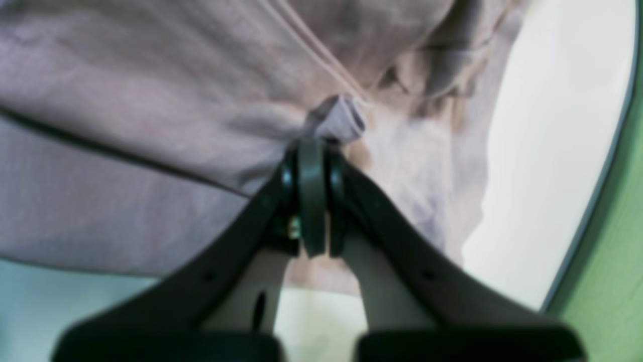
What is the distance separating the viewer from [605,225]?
173 mm

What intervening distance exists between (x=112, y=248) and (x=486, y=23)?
0.567ft

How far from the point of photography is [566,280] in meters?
0.181

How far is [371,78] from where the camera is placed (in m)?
0.111

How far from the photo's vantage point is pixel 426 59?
114 millimetres

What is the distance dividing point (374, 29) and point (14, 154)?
130mm

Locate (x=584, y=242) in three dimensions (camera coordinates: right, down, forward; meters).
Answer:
(0.169, 0.039, 0.175)

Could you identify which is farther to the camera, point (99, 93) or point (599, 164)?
point (599, 164)

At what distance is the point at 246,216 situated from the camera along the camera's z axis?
7.6 cm

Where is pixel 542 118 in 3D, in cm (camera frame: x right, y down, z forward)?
(11.2, -3.2, 13.9)

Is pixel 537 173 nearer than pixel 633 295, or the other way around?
pixel 537 173

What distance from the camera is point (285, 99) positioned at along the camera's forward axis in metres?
0.100

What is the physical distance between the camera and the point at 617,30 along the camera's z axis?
0.138m

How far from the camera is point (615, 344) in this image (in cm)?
21.2

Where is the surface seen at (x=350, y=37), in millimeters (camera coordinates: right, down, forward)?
(11, -56, 107)

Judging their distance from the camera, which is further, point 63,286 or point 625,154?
point 625,154

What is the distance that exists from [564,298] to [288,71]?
226mm

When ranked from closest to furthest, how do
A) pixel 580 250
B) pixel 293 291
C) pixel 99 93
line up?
1. pixel 99 93
2. pixel 293 291
3. pixel 580 250

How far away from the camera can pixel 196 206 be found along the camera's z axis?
4.20 inches

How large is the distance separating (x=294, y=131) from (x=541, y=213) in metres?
0.149

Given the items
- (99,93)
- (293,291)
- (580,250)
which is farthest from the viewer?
(580,250)

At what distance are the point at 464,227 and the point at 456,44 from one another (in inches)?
3.44
